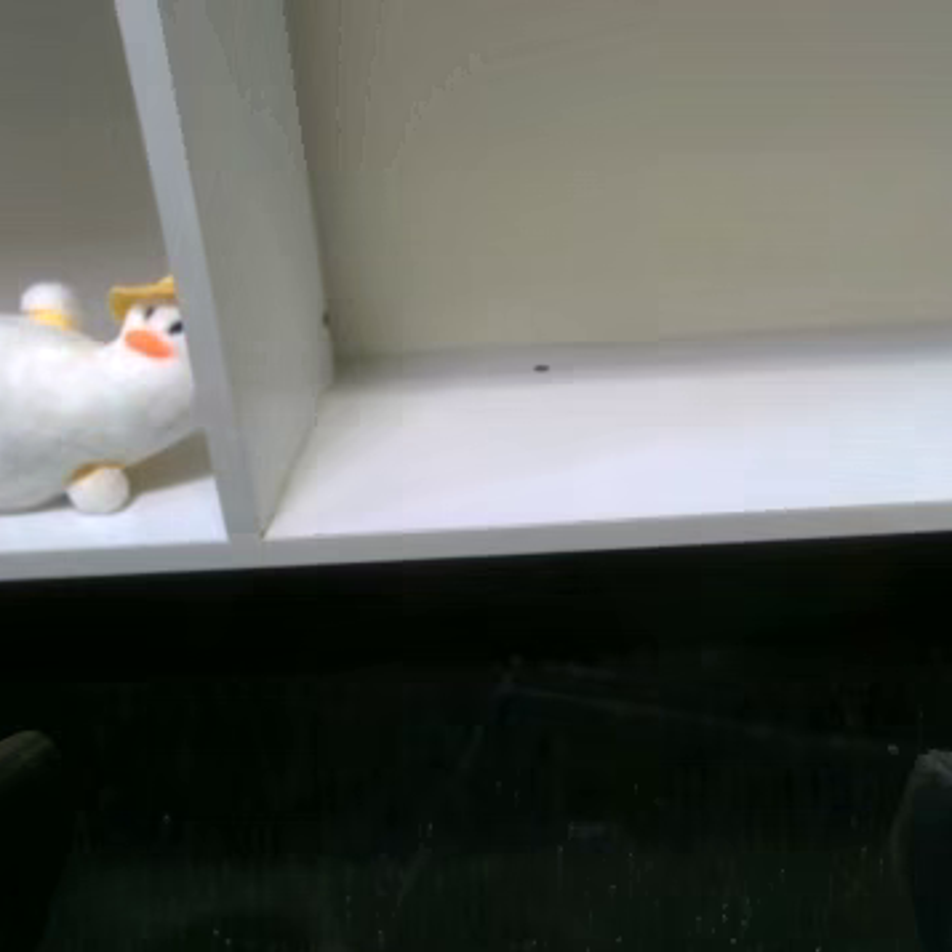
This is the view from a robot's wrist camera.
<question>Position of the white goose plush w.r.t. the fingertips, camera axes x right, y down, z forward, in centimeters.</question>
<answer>(-16.0, -5.9, 21.8)</answer>
